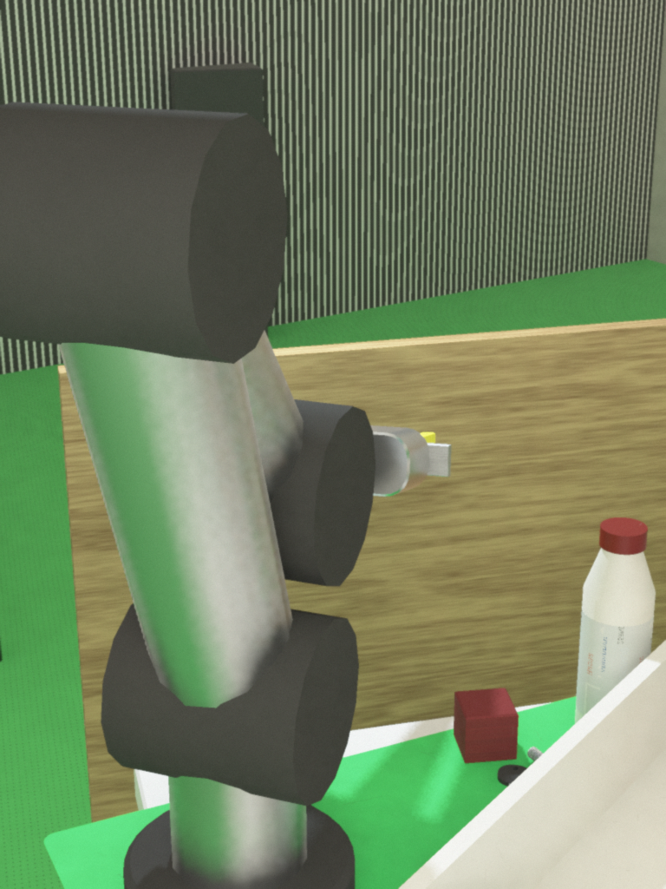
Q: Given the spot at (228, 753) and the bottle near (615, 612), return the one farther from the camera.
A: bottle near (615, 612)
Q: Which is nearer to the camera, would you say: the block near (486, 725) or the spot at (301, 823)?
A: spot at (301, 823)
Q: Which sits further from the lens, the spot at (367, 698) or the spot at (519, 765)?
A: spot at (367, 698)
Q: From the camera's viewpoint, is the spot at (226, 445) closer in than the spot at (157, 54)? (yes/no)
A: Yes.
